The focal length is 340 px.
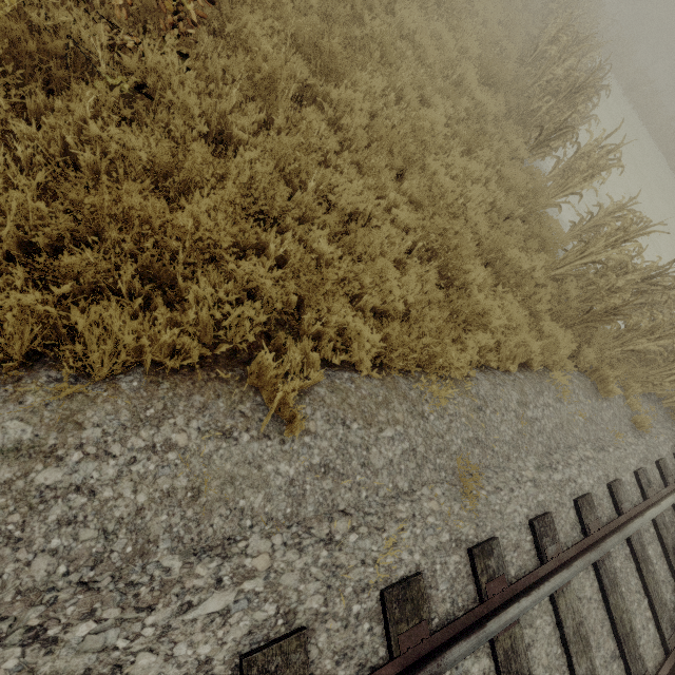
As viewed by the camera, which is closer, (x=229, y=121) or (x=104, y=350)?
(x=104, y=350)

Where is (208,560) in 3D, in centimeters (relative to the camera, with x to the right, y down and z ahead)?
(-81, 139, 210)

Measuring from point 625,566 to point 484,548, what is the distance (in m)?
2.83

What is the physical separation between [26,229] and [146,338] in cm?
111

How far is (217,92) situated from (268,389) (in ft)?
10.9

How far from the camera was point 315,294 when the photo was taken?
351cm

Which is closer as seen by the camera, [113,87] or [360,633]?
[360,633]

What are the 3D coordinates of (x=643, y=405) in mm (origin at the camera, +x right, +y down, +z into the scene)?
(6220, 1381, 6852)

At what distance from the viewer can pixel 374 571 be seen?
254 cm

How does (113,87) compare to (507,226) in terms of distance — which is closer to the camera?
(113,87)

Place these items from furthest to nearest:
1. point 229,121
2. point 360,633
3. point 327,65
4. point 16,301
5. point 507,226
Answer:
point 507,226 → point 327,65 → point 229,121 → point 360,633 → point 16,301

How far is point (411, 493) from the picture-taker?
3104mm

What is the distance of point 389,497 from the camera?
2.98 metres

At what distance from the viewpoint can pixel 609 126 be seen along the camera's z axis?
68.4 ft

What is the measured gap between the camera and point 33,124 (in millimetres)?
2682

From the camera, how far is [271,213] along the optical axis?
3.95 meters

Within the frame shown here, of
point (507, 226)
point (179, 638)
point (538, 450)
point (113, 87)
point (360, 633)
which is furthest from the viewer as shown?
point (507, 226)

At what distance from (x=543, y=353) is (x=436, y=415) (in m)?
3.30

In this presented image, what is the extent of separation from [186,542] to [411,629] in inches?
69.1

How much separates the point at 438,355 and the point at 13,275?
394 cm

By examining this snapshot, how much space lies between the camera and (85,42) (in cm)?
297

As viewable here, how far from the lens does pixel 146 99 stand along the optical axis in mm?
3268

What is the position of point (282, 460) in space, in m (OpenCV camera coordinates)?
(-0.42, 0.94, 2.58)
